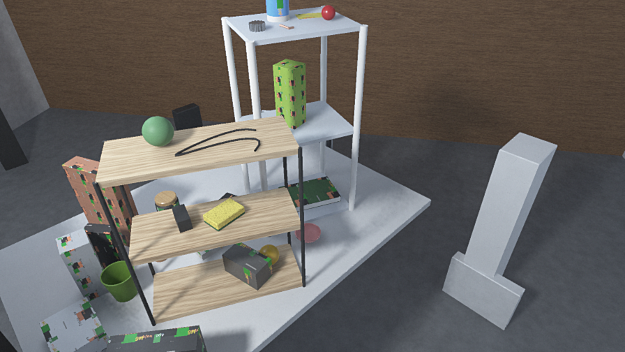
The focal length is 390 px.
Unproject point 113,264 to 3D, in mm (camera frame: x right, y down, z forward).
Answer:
(-568, 252, 1110)

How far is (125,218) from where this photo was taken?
3.939ft

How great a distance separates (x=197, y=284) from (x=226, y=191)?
0.459 metres

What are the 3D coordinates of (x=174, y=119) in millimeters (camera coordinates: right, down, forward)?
(-960, -394, 2698)

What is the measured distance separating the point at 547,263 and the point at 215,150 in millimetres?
2358

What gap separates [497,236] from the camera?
1.850 m

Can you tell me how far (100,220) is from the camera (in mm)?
1255

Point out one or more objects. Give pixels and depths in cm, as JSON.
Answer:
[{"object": "book", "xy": [314, 193], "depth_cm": 145.1}, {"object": "block", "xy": [182, 218], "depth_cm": 97.6}, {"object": "cup", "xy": [117, 276], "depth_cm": 113.0}, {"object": "bowl", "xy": [310, 232], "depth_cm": 132.7}]

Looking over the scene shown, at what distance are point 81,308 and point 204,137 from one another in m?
0.582

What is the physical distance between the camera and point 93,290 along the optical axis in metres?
1.105

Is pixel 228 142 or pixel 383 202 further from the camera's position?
pixel 383 202

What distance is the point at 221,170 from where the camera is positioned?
1636 mm

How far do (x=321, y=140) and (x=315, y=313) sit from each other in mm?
1276

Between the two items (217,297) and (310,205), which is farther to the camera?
(310,205)

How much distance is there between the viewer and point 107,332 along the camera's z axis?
1035 mm

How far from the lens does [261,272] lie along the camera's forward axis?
110.4 centimetres

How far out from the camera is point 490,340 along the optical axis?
200.4cm

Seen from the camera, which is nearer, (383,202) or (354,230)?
(354,230)
